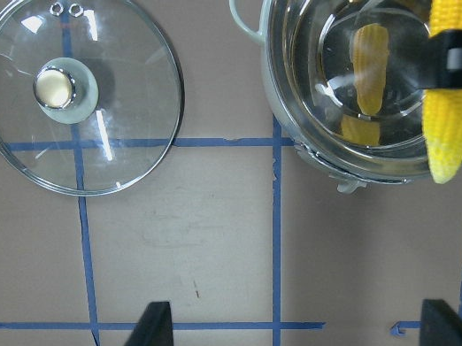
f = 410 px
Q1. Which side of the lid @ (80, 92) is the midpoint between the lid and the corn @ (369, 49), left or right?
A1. right

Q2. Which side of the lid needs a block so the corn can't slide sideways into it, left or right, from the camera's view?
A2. right

